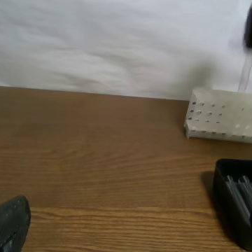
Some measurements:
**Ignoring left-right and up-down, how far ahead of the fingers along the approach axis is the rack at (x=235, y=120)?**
I'd say 373 mm.

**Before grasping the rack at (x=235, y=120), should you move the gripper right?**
Yes

